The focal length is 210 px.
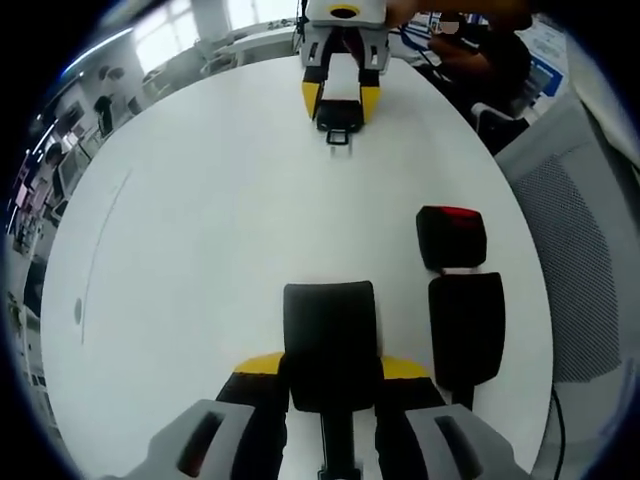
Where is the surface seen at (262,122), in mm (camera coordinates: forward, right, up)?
(232, -87, 175)

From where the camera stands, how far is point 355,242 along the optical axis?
0.163 metres

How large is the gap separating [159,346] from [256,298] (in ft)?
0.360

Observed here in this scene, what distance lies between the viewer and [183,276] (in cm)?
15.4

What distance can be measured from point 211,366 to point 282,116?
0.291 metres

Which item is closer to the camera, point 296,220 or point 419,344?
point 419,344

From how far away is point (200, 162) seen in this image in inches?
8.21

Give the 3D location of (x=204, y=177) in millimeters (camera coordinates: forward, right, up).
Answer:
(197, -139, 86)

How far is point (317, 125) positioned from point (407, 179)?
4.50 inches

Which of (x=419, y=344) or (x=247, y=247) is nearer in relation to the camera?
(x=419, y=344)

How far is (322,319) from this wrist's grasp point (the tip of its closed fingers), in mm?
30

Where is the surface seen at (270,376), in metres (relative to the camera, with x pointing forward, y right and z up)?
(0.078, -0.025, -0.053)

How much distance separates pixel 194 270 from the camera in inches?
6.15

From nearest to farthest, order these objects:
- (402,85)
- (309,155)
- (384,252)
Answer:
(384,252), (309,155), (402,85)

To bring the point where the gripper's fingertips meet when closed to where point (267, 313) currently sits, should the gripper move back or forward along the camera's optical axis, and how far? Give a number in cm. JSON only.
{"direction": "forward", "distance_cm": 2.8}

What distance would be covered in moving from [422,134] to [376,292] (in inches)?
8.27

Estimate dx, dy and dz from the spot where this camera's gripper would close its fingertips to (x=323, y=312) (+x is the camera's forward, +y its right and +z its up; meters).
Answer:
(-0.012, -0.006, 0.029)

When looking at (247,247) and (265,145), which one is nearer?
(247,247)

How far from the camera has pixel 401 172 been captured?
191mm

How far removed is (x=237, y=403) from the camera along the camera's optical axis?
57mm

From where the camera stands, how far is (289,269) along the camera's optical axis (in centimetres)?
15.5

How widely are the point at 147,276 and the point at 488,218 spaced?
1.153 ft

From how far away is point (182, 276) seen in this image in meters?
0.154

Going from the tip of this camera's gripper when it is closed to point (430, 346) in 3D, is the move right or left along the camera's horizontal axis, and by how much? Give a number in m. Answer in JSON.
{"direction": "right", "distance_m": 0.071}

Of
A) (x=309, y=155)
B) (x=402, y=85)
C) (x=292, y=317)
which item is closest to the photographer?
(x=292, y=317)

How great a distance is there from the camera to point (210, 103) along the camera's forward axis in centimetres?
28.2

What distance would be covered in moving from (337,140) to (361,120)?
4.0cm
